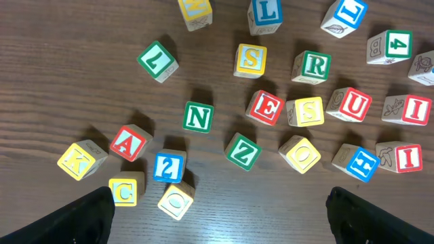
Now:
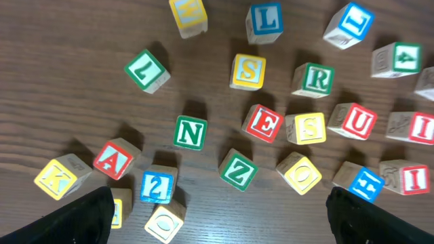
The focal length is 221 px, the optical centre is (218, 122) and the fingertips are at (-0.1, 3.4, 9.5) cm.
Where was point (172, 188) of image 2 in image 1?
[182, 169]
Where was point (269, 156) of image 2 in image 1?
[272, 139]
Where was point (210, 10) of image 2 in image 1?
[214, 4]
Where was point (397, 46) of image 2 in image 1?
[390, 33]
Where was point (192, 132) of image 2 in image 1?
[200, 116]
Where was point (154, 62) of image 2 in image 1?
[164, 52]
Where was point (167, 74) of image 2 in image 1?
[176, 64]
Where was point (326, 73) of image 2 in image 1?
[323, 60]
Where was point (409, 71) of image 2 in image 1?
[401, 57]
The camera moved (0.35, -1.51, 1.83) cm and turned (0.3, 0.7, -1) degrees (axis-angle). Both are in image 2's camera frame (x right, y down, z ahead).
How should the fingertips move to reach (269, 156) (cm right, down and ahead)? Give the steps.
Match in image 1: (272, 139)
Lens distortion: small
Corrected for the turn = (272, 139) rotated by (-0.3, -0.7, 1) degrees = (269, 141)
Disparity in y = 141 - 156 = -15 px
Pixels from centre = 141 - 122 = 19 px
Depth = (focal length * move down - pixels from centre * move ahead) / disparity = (221 * (-1.51) - 19 * 1.83) / (-15) = (-333.71 - 34.77) / (-15) = -368.48 / (-15) = 24.6 cm
Right of the camera = (x - centre x) * depth / focal length = (269 - 218) * 24.6 / 221 = 5.7 cm
Down from the camera = (y - centre y) * depth / focal length = (156 - 122) * 24.6 / 221 = 3.8 cm
Offset = (right, down, depth) - fingertips = (5.7, 3.8, 24.6) - (-0.1, 3.4, 9.5) = (5.8, 0.4, 15.1) cm
Between the fingers? no
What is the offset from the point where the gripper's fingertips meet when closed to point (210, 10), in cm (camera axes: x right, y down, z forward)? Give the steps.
Match in image 1: (214, 4)
Lens distortion: small
Corrected for the turn = (214, 4) rotated by (-0.3, -0.7, 1) degrees = (213, 5)
Disparity in y = 5 - 10 = -5 px, too small to triangulate
Estimated depth ~ 24.3 cm
Right of the camera = (x - centre x) * depth / focal length = (210 - 218) * 24.3 / 221 = -0.9 cm
Down from the camera = (y - centre y) * depth / focal length = (10 - 122) * 24.3 / 221 = -12.3 cm
Offset = (right, down, depth) - fingertips = (-0.9, -12.3, 24.3) - (-0.1, 3.4, 9.5) = (-0.8, -15.7, 14.8) cm
Between the fingers? no
